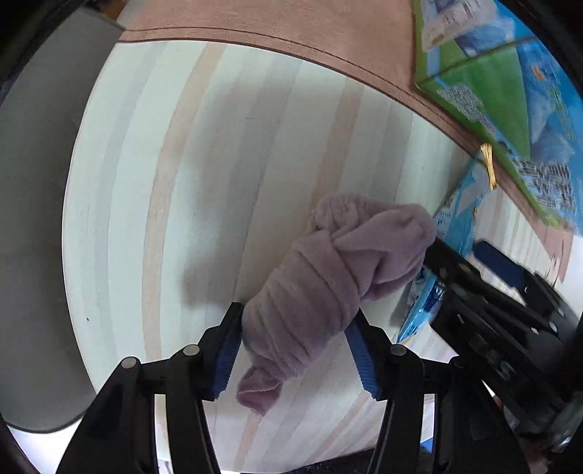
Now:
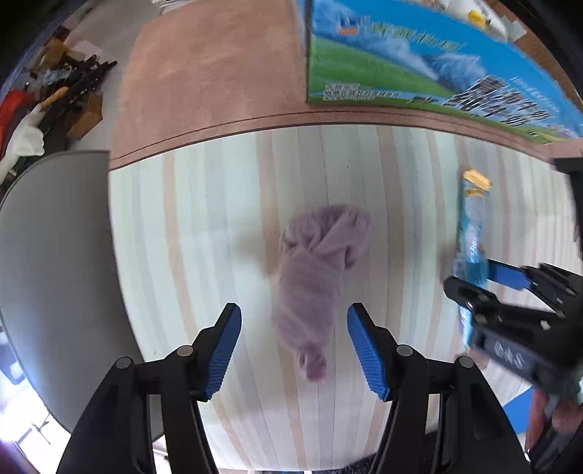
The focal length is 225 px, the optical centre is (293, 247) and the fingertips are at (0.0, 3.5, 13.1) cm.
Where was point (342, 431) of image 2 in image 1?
[295, 442]
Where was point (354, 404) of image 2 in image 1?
[323, 418]
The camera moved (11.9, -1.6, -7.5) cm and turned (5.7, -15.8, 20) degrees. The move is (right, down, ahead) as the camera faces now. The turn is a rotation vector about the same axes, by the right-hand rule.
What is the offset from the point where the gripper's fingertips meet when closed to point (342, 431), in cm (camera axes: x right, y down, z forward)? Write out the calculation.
Same point in image 1: (295, 442)
Lens distortion: too large to triangulate
Estimated depth ≈ 22.8 cm
Right of the camera ≈ 6.8 cm
Down from the camera ≈ 25.7 cm
Offset = (right, down, depth) − fingertips = (6.8, 25.7, 22.8) − (0.0, 3.5, 13.1) = (6.8, 22.2, 9.7) cm
Between the fingers? no
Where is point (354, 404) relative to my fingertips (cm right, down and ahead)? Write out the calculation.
Same point in image 1: (323, 418)
Lens distortion: too large to triangulate
Estimated depth ≈ 21.7 cm
Right of the camera ≈ 7.5 cm
Down from the camera ≈ 19.2 cm
Offset = (right, down, depth) − fingertips = (7.5, 19.2, 21.7) − (0.0, 3.5, 13.1) = (7.5, 15.7, 8.6) cm
Between the fingers? no
